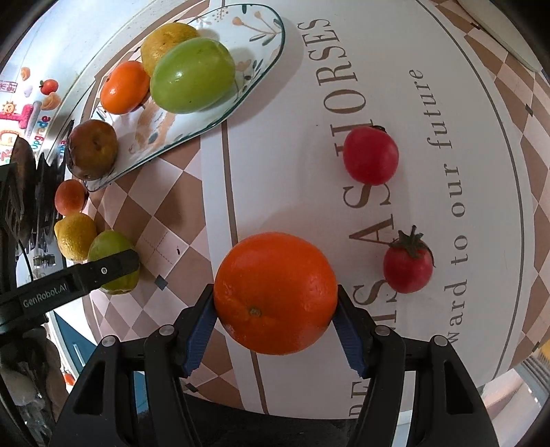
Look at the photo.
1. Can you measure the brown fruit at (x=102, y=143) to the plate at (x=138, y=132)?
4.0 centimeters
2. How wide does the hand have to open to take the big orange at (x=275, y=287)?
5.5 centimeters
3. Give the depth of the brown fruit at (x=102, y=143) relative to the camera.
14.0 centimeters
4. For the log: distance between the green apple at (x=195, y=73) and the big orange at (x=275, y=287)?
12.2 centimeters
